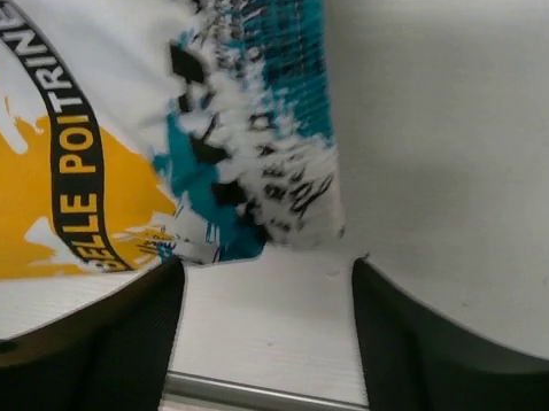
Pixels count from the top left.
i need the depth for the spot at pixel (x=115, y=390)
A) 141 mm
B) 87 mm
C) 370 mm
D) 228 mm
B
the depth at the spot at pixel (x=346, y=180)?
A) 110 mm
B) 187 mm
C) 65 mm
B
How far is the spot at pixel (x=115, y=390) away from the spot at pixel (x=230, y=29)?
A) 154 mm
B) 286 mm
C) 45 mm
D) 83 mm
D
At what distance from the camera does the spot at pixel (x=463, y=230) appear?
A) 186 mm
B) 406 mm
A
